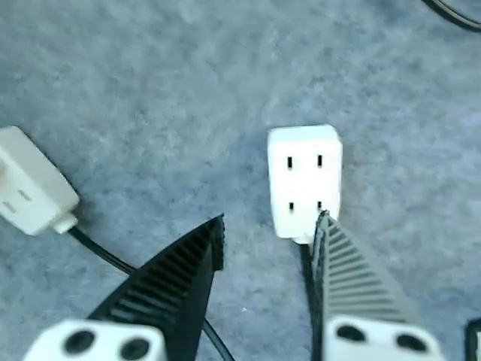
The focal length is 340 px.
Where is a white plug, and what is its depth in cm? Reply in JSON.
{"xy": [304, 154], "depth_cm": 15.3}
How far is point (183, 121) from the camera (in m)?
0.17
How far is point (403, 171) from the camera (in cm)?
16.8
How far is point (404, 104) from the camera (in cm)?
15.6
